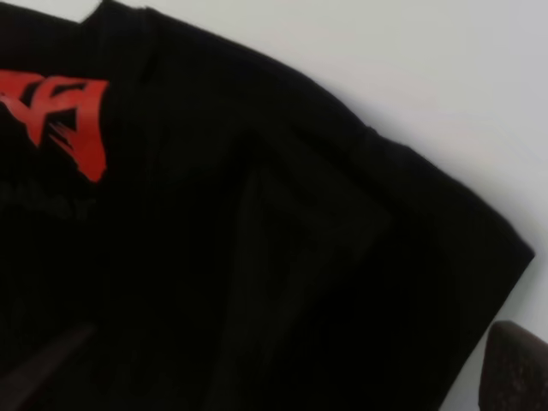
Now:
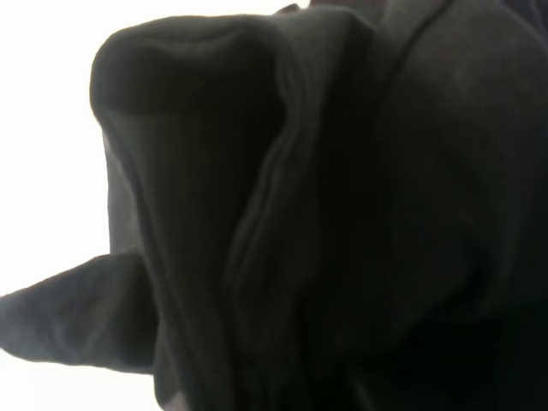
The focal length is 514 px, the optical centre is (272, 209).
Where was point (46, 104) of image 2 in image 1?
out of view
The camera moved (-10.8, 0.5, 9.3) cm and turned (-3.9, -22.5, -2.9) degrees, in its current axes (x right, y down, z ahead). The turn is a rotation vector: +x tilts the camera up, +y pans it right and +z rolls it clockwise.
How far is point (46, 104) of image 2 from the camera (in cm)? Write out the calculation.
Match in image 1: out of view, so can't triangulate
Depth ≈ 27.0 cm
